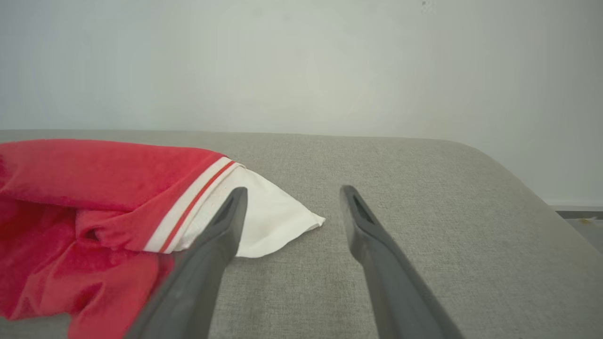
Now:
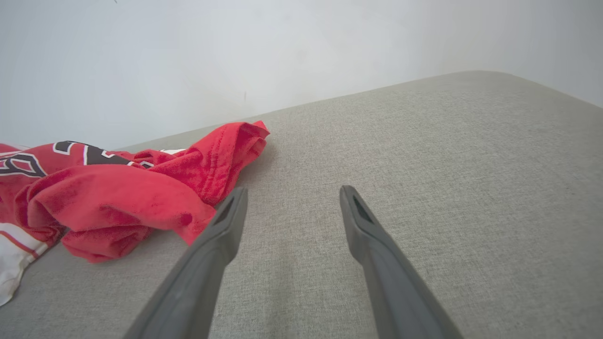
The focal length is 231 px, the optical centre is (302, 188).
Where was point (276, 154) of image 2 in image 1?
hidden
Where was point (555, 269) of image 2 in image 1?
out of view
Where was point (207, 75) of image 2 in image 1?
[191, 73]
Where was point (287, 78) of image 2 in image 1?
[276, 98]
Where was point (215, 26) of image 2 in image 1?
[210, 26]
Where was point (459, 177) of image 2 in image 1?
hidden
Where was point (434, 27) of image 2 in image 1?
[430, 87]
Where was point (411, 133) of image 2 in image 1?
[379, 214]
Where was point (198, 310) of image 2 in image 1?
on the gripper
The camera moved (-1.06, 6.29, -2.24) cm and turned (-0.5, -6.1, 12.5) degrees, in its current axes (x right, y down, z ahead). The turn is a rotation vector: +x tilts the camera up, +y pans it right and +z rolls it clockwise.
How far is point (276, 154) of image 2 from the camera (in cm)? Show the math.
In image 1: hidden, so can't triangulate
Estimated depth ≈ 26.7 cm
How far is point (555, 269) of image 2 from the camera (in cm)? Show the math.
In image 1: out of view, so can't triangulate
Estimated depth ≈ 12.8 cm
